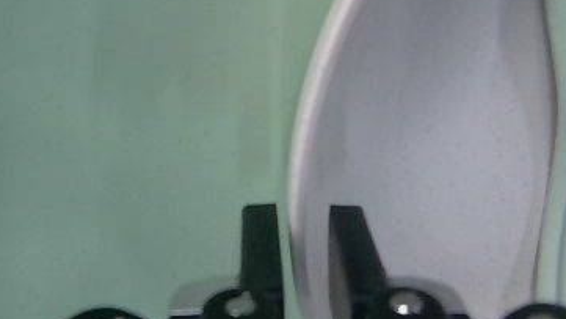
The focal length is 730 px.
### In the wrist view, how should the gripper be shifted to sit in line with the plate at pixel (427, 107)?
0.032 meters to the right; 0.024 meters up.

### What forward distance along the approach axis separates the fingertips from the plate?
0.034 meters.

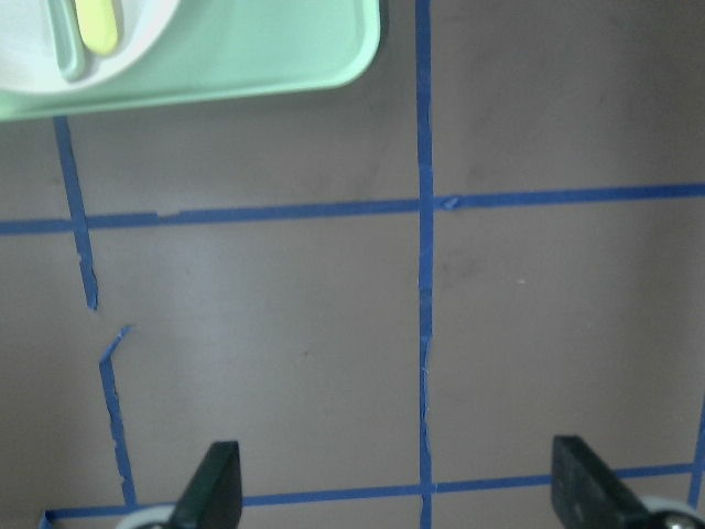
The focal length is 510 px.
### In the wrist view, how should the gripper be shifted to sit in line with the plate at pixel (28, 60)?
0.222 meters to the left; 0.171 meters up.

### What forward distance along the approach axis separates the fingertips from the plate at pixel (28, 60)?
0.180 meters.

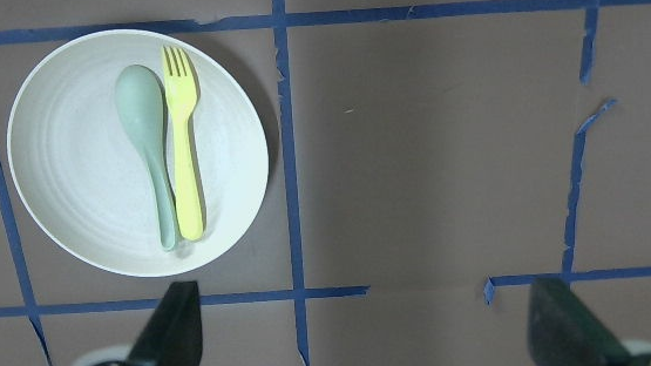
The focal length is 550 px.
### What forward distance along the approach axis separates the fingertips from the plate at pixel (81, 178)?
0.285 meters.

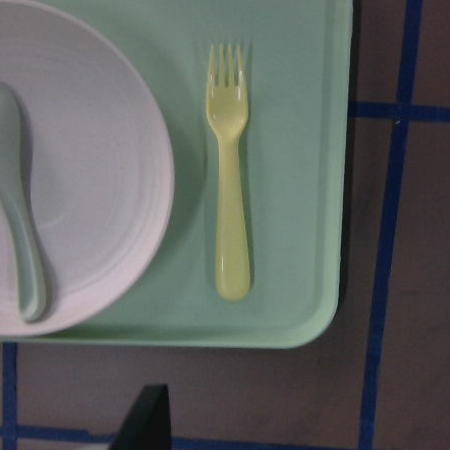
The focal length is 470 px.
### What forward distance along the approach axis separates the fingertips from the plate at pixel (97, 161)?
0.141 meters.

